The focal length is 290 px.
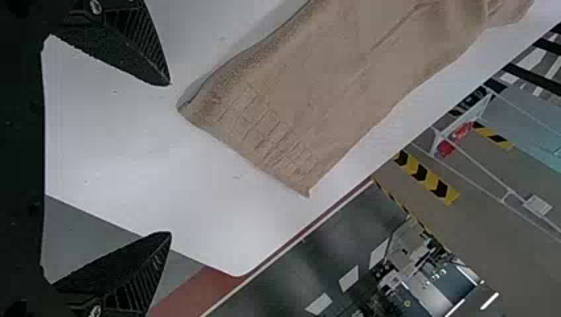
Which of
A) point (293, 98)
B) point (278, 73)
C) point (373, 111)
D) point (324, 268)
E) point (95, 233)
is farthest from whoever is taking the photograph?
point (324, 268)

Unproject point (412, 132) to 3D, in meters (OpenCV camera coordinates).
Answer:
(0.300, -0.058, 0.676)

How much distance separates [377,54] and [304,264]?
12.533ft

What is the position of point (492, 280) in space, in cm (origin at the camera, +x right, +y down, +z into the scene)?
(167.9, 99.8, 229.6)

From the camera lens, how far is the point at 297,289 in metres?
4.518

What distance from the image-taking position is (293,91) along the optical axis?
351mm

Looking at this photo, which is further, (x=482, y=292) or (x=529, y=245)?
(x=482, y=292)

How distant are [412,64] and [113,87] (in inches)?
16.71

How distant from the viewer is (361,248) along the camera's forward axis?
17.715ft

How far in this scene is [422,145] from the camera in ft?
7.658

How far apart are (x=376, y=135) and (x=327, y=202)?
7.28 inches

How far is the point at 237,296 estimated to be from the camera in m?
3.128

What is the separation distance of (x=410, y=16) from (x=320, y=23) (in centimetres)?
16.5

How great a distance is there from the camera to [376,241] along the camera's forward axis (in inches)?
223.99

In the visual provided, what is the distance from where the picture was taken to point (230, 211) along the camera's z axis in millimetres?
446

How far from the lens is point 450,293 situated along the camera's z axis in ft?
29.870

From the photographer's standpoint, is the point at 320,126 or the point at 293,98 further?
the point at 320,126

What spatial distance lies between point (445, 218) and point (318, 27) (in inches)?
97.04

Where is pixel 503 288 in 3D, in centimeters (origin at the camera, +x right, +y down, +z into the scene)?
(171.3, 103.1, 223.0)

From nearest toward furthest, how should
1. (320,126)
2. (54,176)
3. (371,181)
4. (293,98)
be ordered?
1. (54,176)
2. (293,98)
3. (320,126)
4. (371,181)

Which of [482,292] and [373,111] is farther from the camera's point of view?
[482,292]

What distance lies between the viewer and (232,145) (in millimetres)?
349

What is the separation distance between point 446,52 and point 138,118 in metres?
0.465
